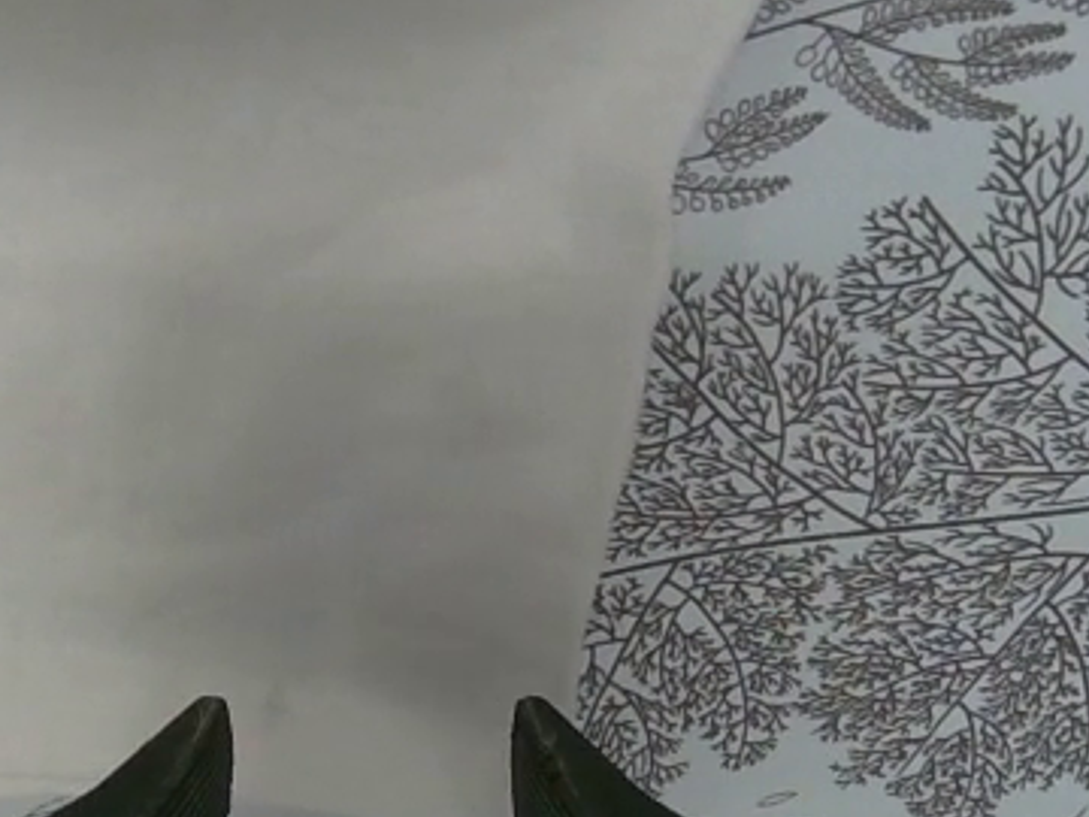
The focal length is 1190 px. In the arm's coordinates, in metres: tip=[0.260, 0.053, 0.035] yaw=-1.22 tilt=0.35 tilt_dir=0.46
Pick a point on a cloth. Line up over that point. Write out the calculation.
Cloth: pixel (19, 288)
Spot straight below the gripper: (377, 623)
Offset right in the image ≈ -0.044 m
Offset up in the image ≈ 0.048 m
Image right, in the arm's axes = (cos(yaw), sin(yaw)) = (cos(-1.22), sin(-1.22)) = (0.344, -0.939)
Image up, in the arm's axes = (-sin(yaw), cos(yaw)) = (0.939, 0.344)
Move = offset right × image right + offset up × image up = -0.044 × (0.344, -0.939) + 0.048 × (0.939, 0.344) = (0.030, 0.058) m
New position = tip + move = (0.260, 0.053) + (0.030, 0.058) = (0.290, 0.111) m
Length of the move = √(0.030² + 0.058²) = 0.065 m
Lined up before the move (within 0.02 m)? 0.065 ≥ 0.02, so no
